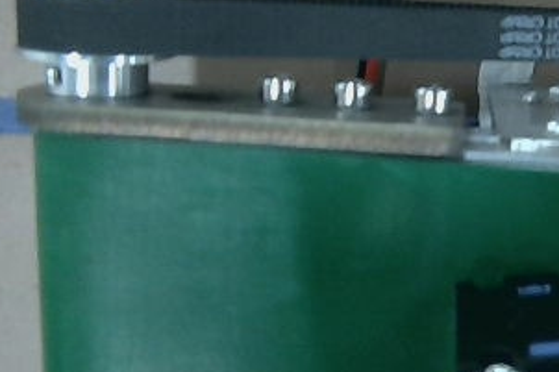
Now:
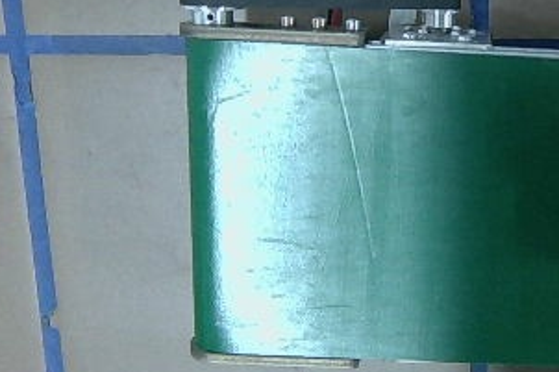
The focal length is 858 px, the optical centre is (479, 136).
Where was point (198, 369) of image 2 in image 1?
out of view
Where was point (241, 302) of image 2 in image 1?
out of view
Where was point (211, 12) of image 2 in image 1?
[95, 66]
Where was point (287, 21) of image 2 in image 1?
[278, 89]
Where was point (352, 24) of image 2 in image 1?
[430, 100]
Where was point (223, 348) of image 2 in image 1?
out of view
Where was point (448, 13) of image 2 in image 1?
out of view
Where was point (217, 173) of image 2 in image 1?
out of view
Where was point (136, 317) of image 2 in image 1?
out of view
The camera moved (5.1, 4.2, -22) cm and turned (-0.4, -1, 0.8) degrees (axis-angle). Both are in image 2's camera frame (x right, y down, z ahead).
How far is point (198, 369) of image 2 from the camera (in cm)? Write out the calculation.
In image 1: out of view, so can't triangulate
Depth ≈ 48.9 cm
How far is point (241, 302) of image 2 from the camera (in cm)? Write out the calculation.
In image 1: out of view, so can't triangulate
Depth ≈ 40.1 cm
